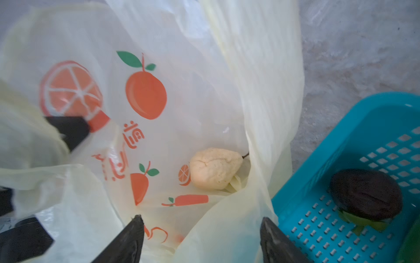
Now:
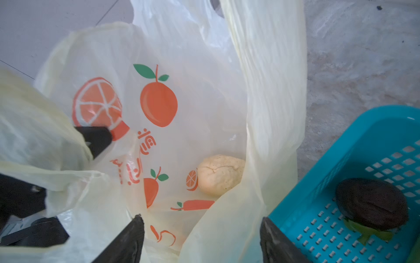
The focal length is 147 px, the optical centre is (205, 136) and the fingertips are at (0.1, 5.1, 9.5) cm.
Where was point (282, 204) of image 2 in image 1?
[277, 198]
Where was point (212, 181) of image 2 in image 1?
[204, 175]
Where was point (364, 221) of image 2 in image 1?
[359, 212]
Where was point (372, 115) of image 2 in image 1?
[368, 103]
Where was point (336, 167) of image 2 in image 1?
[331, 158]
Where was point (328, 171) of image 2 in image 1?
[322, 162]
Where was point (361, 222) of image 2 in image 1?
[355, 213]
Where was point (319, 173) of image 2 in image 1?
[313, 165]
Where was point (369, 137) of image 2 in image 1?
[364, 127]
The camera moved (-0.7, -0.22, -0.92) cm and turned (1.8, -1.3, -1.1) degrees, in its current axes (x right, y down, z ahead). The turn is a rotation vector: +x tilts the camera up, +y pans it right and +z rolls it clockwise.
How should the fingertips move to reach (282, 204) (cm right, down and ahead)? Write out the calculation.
In image 1: (277, 198)
Lens distortion: small
Corrected for the turn = (277, 198) rotated by (-1.8, 1.3, 1.1) degrees = (281, 206)
Parallax in y = 206 − 204 = 2 px, too small to triangulate
Depth by eye ≈ 15.1 cm
Right of the camera ≈ 8.0 cm
Down from the camera ≈ 6.5 cm
Offset = (right, down, depth) − fingertips = (8.0, 6.5, 15.1) − (0.1, 5.1, 9.5) = (7.9, 1.4, 5.6) cm
Is that point where the fingertips would close? no
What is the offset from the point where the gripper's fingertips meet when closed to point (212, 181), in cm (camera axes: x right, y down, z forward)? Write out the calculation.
In image 1: (204, 175)
Lens distortion: small
Corrected for the turn = (204, 175) rotated by (-1.8, 1.3, 1.1) degrees = (207, 180)
Parallax in x = 207 − 212 = -5 px, too small to triangulate
Depth by eye ≈ 22.1 cm
Right of the camera ≈ 1.1 cm
Down from the camera ≈ 6.3 cm
Offset = (right, down, depth) − fingertips = (1.1, 6.3, 22.1) − (0.1, 5.1, 9.5) = (1.0, 1.2, 12.6) cm
Is that point where the fingertips would close? no
